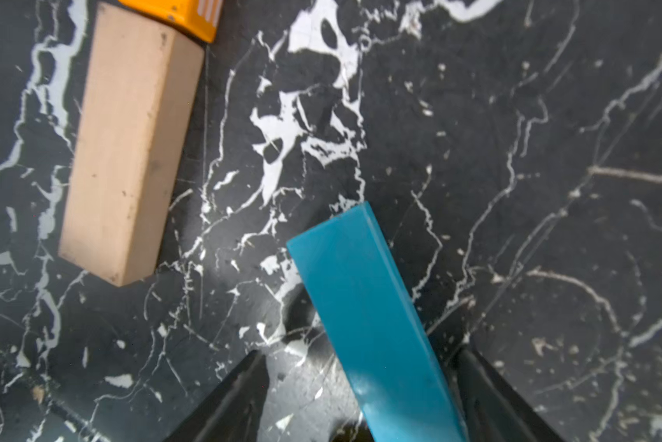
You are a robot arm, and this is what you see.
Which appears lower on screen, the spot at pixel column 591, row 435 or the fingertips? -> the spot at pixel column 591, row 435
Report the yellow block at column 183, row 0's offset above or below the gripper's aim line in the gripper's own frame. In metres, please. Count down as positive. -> -0.107
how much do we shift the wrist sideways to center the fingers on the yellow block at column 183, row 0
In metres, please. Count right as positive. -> -0.058
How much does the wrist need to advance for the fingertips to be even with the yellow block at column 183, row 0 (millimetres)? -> 40
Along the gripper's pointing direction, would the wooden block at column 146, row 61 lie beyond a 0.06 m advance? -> no
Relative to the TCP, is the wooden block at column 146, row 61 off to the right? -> no
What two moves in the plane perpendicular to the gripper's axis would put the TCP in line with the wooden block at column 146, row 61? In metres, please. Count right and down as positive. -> [-0.073, -0.091]
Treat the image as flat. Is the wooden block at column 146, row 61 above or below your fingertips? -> above
